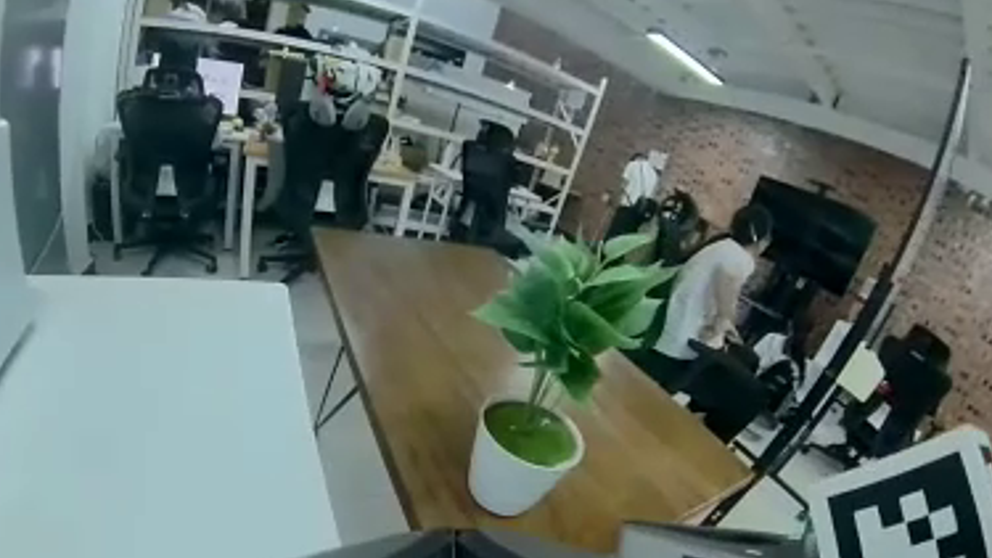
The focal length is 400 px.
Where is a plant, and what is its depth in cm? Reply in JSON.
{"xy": [575, 302], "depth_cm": 28.3}
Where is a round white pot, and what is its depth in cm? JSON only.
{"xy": [503, 485], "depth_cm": 37.3}
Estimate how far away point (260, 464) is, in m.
0.348
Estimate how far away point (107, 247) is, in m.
2.014
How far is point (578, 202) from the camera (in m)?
5.173
